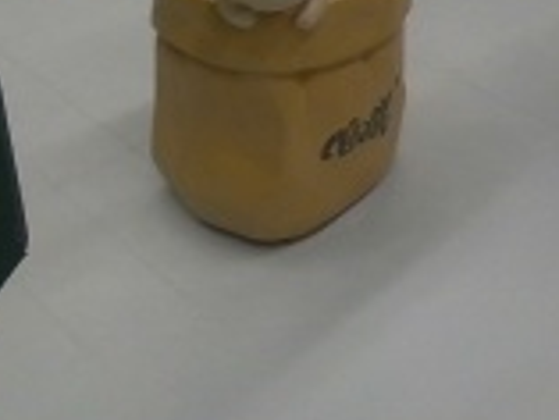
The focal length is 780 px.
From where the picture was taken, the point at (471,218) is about 0.248 m away.
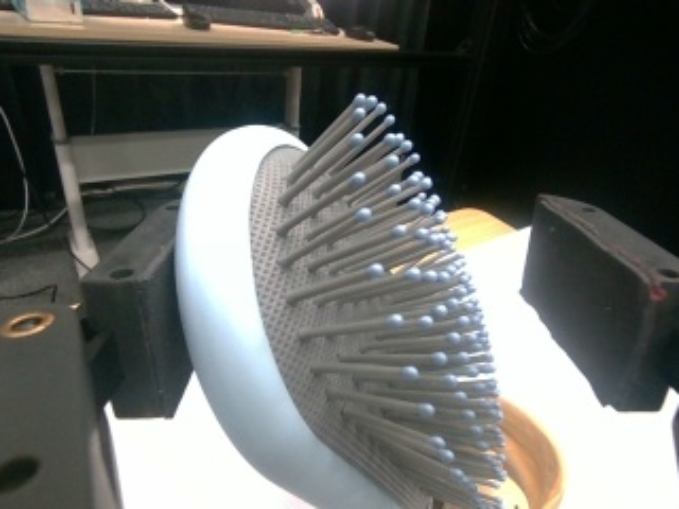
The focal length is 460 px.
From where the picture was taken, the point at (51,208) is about 1.642 m away.
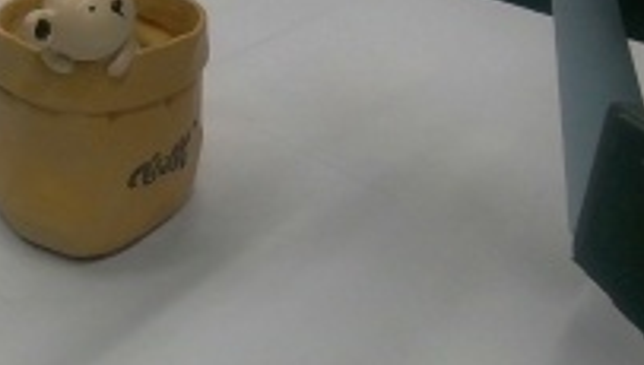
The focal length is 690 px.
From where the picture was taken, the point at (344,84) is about 0.383 m away.
